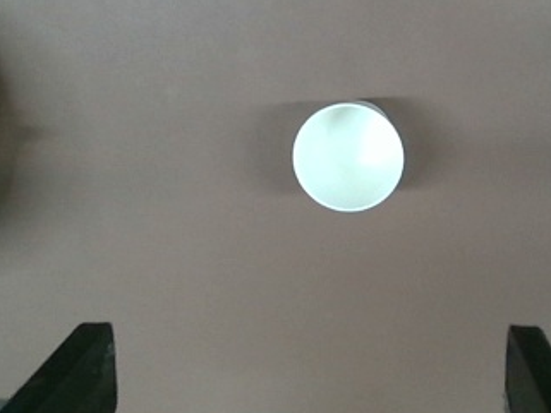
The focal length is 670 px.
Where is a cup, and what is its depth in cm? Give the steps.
Location: (347, 156)
Endpoints: (292, 156), (404, 156)
Size in the image = 404 - 292 = 112 px
Actual size: about 7.9 cm
Depth = focal length * actual size / size in the image = 670 * 7.9 / 112 = 47.3 cm
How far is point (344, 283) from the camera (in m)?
0.568
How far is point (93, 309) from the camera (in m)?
0.583
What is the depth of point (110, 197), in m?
0.564
